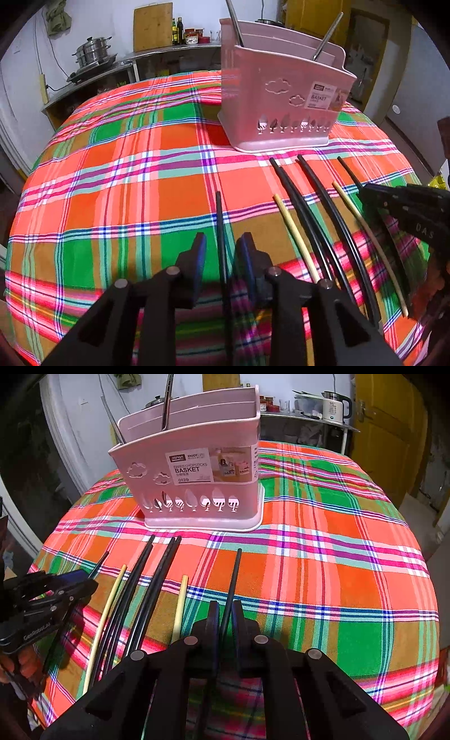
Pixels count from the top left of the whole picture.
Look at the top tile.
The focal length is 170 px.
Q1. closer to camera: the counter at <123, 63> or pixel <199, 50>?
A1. The counter at <123, 63>.

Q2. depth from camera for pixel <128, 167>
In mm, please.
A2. About 162 mm.

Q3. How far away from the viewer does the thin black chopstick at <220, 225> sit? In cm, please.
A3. About 13.3 cm.

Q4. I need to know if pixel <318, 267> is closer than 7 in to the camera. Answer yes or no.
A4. Yes.

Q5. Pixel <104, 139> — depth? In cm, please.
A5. About 19.2 cm.

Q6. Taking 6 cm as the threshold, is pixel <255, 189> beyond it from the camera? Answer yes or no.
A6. Yes.

